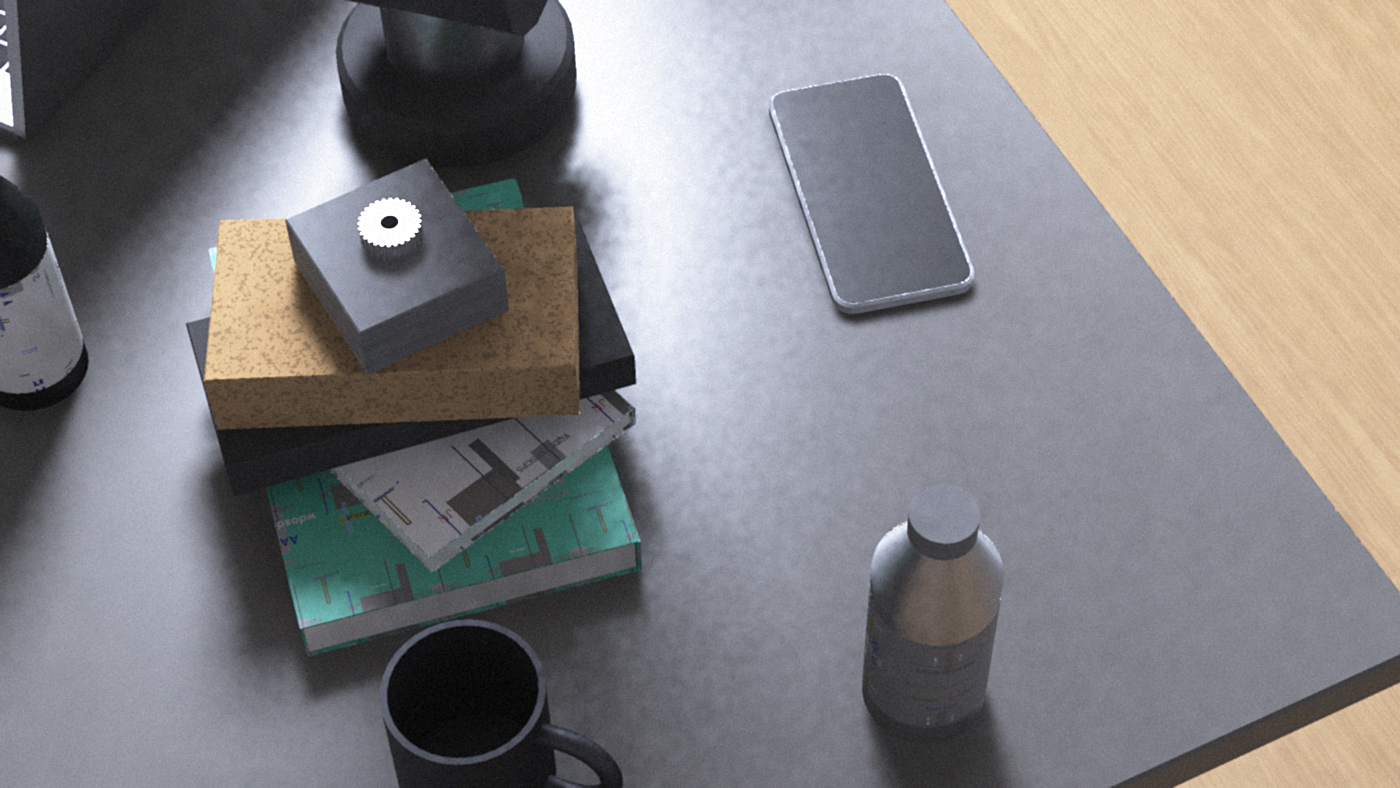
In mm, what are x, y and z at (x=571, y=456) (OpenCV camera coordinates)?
(-62, 30, 1204)

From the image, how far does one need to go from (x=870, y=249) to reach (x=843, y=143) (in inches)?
2.98

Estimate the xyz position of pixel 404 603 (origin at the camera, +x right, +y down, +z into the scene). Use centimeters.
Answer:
(-13.8, 9.8, 117.0)

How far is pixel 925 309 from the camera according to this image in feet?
4.257

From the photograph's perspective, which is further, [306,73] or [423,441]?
[306,73]

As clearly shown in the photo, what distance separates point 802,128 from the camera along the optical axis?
1.363 metres

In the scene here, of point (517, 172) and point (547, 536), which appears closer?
point (547, 536)

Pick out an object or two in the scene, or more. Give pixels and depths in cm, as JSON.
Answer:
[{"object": "gear", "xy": [390, 229], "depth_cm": 114.5}]

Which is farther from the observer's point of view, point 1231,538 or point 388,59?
point 388,59

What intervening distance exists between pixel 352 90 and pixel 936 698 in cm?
48.2

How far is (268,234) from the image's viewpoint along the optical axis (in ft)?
3.936

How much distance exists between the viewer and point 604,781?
107.7cm

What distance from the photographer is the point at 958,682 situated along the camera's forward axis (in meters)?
1.106

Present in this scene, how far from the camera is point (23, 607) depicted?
1.196 metres

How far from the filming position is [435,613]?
1.185 m

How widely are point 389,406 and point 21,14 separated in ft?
0.996

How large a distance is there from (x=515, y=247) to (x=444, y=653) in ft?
0.674

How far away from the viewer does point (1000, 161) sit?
1.358m
